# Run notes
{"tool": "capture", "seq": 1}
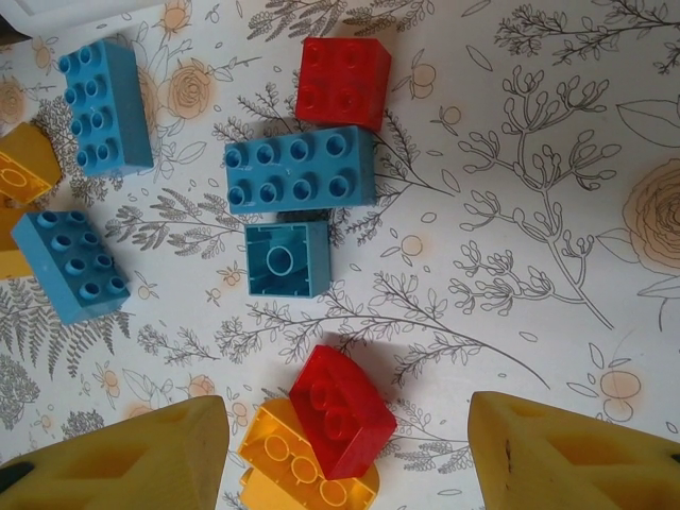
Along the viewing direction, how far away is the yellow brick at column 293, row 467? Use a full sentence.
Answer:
The distance from the camera to the yellow brick at column 293, row 467 is 18.8 centimeters.
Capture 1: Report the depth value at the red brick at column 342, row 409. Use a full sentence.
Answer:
The red brick at column 342, row 409 has a depth from the camera of 17.2 centimeters.
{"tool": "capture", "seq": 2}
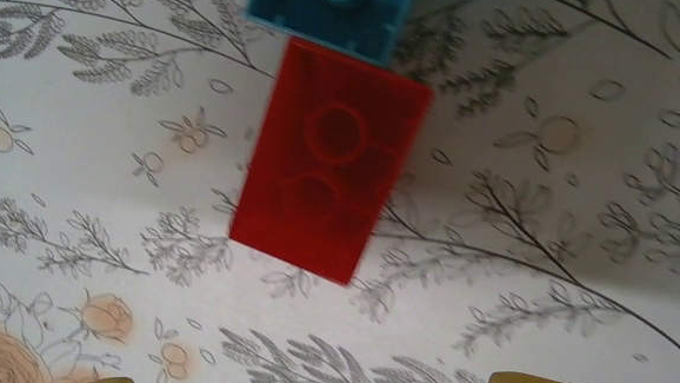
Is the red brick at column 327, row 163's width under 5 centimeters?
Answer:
Yes.
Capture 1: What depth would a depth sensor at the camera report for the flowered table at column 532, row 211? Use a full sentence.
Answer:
The photo places the flowered table at column 532, row 211 at a depth of 15.8 centimeters.
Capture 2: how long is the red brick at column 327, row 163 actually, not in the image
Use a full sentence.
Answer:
The physical length of the red brick at column 327, row 163 comes to roughly 4.7 centimeters.
